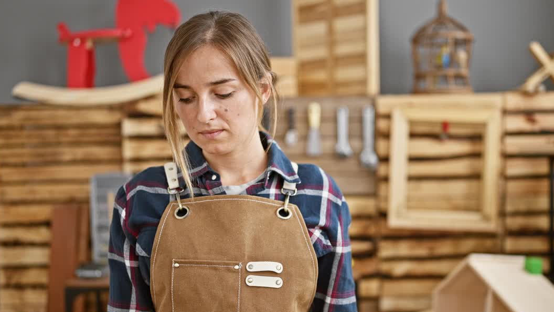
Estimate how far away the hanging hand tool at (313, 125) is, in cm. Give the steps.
Edges: (313, 102), (313, 155)
True span parallel to the image plane: about 36.9 cm
Span in pixels = 155 - 102 = 53 px
Focal length: about 540 px
Depth = focal length * true span / span in pixels = 540 * 36.9 / 53 = 376.0 cm
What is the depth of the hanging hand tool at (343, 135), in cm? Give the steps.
Edges: (340, 106), (345, 157)
True span parallel to the image plane: about 34.6 cm
Span in pixels = sqrt((345 - 340)^2 + (157 - 106)^2) = 51 px
Depth = focal length * true span / span in pixels = 540 * 34.6 / 51 = 366.4 cm
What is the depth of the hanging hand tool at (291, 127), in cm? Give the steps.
Edges: (291, 107), (290, 146)
True span parallel to the image plane: about 26.7 cm
Span in pixels = sqrt((291 - 290)^2 + (146 - 107)^2) = 39 px
Depth = focal length * true span / span in pixels = 540 * 26.7 / 39 = 369.7 cm
